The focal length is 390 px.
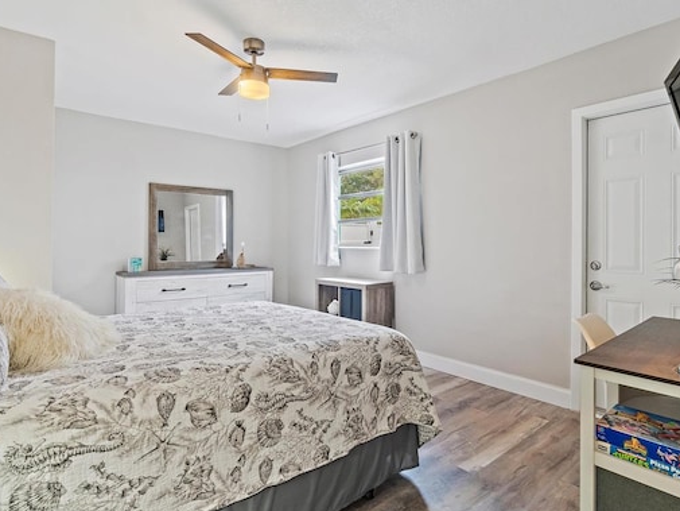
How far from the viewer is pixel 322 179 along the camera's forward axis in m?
4.85

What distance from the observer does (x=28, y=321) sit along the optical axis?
4.83 ft

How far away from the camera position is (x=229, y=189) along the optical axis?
17.0 ft

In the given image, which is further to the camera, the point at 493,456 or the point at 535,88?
the point at 535,88

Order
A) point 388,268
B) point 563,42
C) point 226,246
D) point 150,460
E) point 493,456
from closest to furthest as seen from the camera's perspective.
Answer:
point 150,460 → point 493,456 → point 563,42 → point 388,268 → point 226,246

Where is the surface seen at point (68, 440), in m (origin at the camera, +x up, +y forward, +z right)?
(-0.51, 1.10, -0.75)

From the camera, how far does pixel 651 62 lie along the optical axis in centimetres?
248

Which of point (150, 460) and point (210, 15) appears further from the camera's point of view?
point (210, 15)

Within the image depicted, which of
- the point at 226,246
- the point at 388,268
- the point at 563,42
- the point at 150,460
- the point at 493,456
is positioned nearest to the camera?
the point at 150,460

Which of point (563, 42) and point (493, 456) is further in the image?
point (563, 42)

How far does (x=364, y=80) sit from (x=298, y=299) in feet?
10.1

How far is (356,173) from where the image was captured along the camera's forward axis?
466 centimetres

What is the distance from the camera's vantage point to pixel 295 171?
18.2 ft

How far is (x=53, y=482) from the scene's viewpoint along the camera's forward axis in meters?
1.06

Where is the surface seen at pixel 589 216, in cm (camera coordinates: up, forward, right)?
(28, 280, 178)

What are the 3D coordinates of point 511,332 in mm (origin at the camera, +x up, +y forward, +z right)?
(-628, 3172, 1395)

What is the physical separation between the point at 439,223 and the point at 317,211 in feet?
5.60

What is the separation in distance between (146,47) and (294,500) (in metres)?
3.00

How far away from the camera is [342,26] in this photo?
2559 mm

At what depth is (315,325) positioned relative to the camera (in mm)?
2113

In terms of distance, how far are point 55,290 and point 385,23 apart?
3.98 m

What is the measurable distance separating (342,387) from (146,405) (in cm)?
79

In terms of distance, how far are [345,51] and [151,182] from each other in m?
2.85
